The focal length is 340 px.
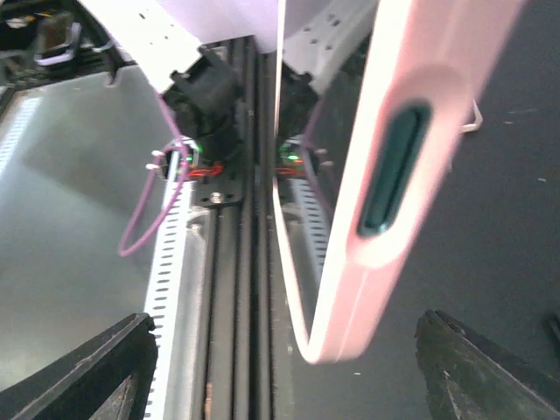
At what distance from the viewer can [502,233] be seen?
14.58 inches

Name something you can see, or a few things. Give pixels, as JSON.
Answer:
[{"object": "dark slot cut-out", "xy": [394, 167]}]

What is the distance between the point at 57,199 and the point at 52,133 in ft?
0.585

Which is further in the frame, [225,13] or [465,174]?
[225,13]

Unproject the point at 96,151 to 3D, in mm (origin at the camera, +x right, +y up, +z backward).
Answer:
(-310, 102, -586)

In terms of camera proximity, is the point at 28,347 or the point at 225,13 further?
the point at 225,13

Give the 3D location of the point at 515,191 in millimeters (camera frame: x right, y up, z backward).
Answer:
(278, 23, -393)

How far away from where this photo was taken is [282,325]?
0.367 meters

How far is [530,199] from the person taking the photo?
1.261ft

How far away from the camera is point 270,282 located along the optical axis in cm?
39.8

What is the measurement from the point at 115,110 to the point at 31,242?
0.280 meters

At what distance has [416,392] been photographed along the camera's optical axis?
30.8 cm

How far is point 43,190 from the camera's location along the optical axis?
0.561 meters

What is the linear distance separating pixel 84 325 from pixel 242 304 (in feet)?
0.655

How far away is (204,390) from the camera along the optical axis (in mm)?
348

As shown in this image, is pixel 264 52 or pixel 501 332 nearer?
pixel 501 332

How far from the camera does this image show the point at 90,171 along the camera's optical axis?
0.563 metres

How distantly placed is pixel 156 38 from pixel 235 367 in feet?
1.189
